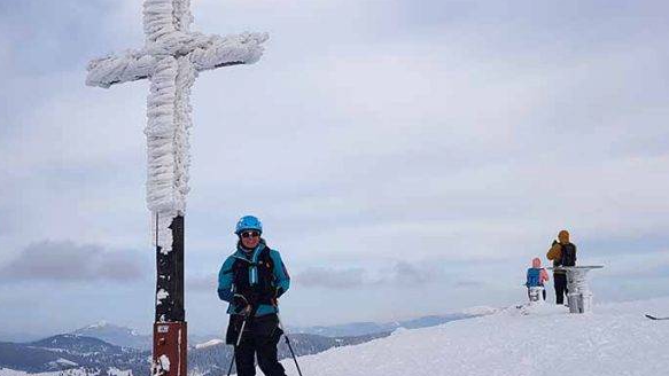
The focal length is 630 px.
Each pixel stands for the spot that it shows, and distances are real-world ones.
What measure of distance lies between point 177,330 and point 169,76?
4.44 meters

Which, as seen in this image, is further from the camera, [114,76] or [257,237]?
[114,76]

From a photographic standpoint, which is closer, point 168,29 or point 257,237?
point 257,237

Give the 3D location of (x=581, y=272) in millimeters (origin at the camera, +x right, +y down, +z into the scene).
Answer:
(7156, 2455, 18420)

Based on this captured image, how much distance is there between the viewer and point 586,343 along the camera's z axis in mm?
12483

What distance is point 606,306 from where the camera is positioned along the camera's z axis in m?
21.6

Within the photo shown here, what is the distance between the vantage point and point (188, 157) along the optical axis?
11116 millimetres

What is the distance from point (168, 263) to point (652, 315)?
1337cm

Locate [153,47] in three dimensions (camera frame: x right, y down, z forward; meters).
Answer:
(-3.28, -2.53, 11.49)

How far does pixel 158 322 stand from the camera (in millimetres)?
10275

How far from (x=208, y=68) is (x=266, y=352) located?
16.9ft

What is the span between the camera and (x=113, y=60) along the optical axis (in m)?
11.8

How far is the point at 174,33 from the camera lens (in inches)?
453

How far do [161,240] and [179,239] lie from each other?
298 millimetres

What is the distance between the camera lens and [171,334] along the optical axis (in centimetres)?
1010

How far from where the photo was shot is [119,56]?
11.8 metres

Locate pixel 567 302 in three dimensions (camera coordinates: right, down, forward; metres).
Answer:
(7.41, 3.65, 20.20)

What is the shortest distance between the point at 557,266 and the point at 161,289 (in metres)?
13.3

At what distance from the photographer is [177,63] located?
449 inches

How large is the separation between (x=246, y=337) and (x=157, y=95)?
4.68 metres
